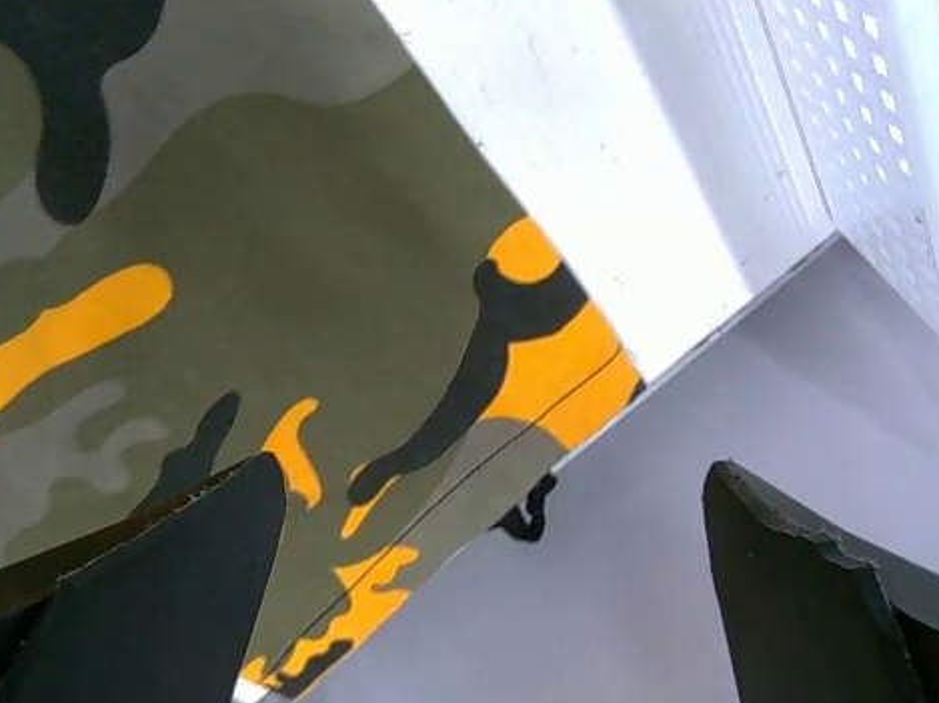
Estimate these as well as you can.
| end effector advance needed to reach the trousers @ (181, 185) | 8.7 centimetres |
| the trousers @ (181, 185) lateral side relative to the gripper | left |
